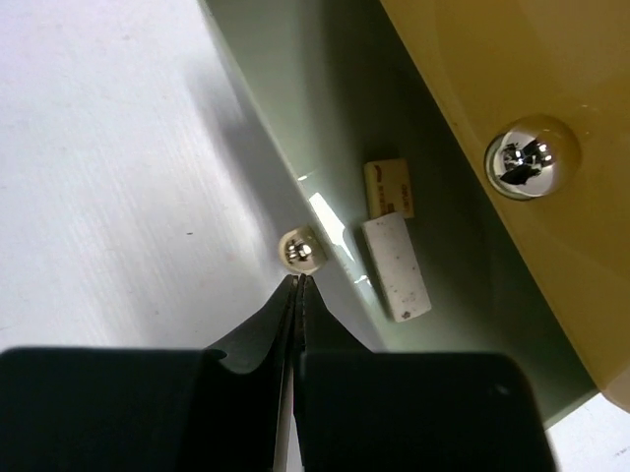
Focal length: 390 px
[request] Could you check which is nearer to the camera, the tan eraser at (389, 189) or the surface at (272, 311)? Tell me briefly.
[reply] The surface at (272, 311).
[request] Is the grey eraser at (396, 267) nearer than 9 centimeters to the camera or not?
[reply] no
[request] How far do you reckon the surface at (308, 254) is from the surface at (272, 311)? Tell me briefly.
[reply] Just about 6.5 centimeters.
[request] How far do you reckon the grey eraser at (396, 267) is from the open bottom drawer at (295, 98)? Answer in a sentence.
[reply] I'd say 9.7 centimeters.
[request] How much distance separates the camera from the open bottom drawer at (295, 98)? Tell me briefly.
[reply] 18.8 centimeters from the camera.
[request] Camera-wise, the surface at (308, 254) or the surface at (180, 94), which is closer? Answer in a sentence.
[reply] The surface at (308, 254) is closer to the camera.
